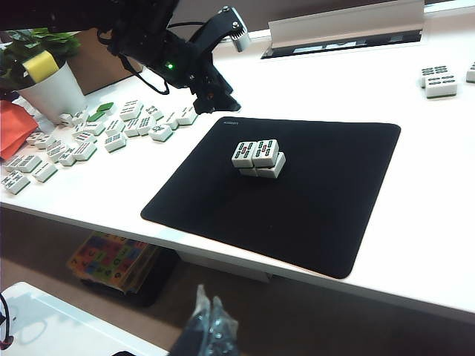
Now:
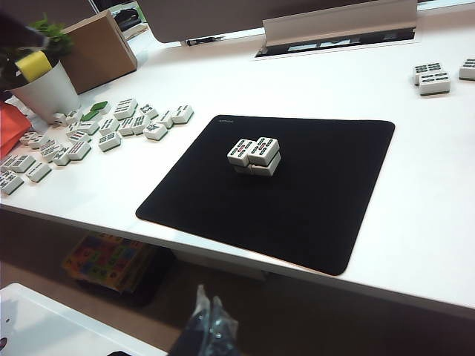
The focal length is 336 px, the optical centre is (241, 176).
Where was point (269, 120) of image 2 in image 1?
[274, 122]
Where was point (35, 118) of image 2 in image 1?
[42, 118]
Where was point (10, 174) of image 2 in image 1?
[17, 174]
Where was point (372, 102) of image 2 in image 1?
[378, 105]
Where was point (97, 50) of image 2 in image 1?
[104, 52]
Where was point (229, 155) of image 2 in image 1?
[234, 157]
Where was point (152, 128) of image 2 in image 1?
[157, 129]
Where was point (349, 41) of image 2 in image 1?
[355, 43]
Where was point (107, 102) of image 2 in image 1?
[113, 103]
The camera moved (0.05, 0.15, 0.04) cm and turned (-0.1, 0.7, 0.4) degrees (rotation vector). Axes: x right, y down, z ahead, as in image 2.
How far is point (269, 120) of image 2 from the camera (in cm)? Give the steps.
In image 1: (274, 122)
Lens distortion: small
With the camera's turn undone = (274, 122) rotated by (0.1, -0.7, -0.4) degrees = (269, 121)
Disparity in y = 121 - 120 = 1 px, too small to triangulate
Depth by eye ≈ 65.5 cm
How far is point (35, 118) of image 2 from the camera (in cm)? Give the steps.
In image 1: (42, 118)
Lens distortion: small
With the camera's turn undone = (42, 118) rotated by (0.1, -0.7, -0.4) degrees = (36, 118)
Disparity in x = 36 - 35 = 1 px, too small to triangulate
Depth by eye ≈ 106.4 cm
